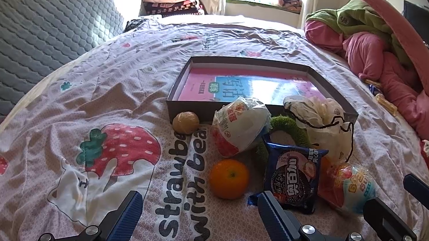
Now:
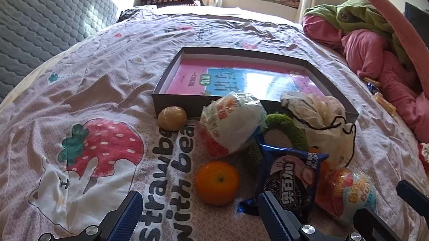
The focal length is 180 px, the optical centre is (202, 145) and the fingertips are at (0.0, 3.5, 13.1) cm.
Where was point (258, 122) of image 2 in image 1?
[264, 123]
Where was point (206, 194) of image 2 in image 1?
[219, 189]
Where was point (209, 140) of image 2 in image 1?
[221, 140]
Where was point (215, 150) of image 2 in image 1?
[226, 150]
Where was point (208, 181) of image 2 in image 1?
[221, 177]
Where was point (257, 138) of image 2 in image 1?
[263, 138]
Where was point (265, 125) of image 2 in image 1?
[270, 125]
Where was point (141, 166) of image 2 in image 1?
[159, 165]
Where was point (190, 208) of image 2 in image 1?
[205, 202]
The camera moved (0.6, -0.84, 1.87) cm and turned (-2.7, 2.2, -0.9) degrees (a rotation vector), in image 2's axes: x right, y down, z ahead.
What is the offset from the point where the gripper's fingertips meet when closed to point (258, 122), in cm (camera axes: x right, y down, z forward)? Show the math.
Same point in image 1: (264, 123)
Lens distortion: small
Corrected for the turn = (264, 123) rotated by (2.7, -2.2, 0.9) degrees = (257, 116)
Shift in y = 116 - 122 = -6 px, too small to triangulate
Estimated depth ≈ 14.0 cm
Right of the camera ≈ 4.6 cm
Down from the camera ≈ -1.9 cm
Offset = (right, down, depth) - fingertips = (4.6, -1.9, 14.0) - (0.0, 3.5, 13.1) = (4.6, -5.4, 0.9) cm
Between the fingers? no
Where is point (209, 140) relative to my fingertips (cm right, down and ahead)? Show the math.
Same point in image 1: (221, 140)
Lens distortion: small
Corrected for the turn = (221, 140) rotated by (2.7, -2.2, 0.9) degrees = (214, 132)
Shift in y = 132 - 140 = -8 px, too small to triangulate
Estimated depth ≈ 15.6 cm
Right of the camera = (x - centre x) · depth / focal length = (209 - 202) · 15.6 / 180 = 0.6 cm
Down from the camera = (y - centre y) · depth / focal length = (140 - 145) · 15.6 / 180 = -0.4 cm
Offset = (right, down, depth) - fingertips = (0.6, -0.4, 15.6) - (0.0, 3.5, 13.1) = (0.6, -3.9, 2.5) cm
Between the fingers? no
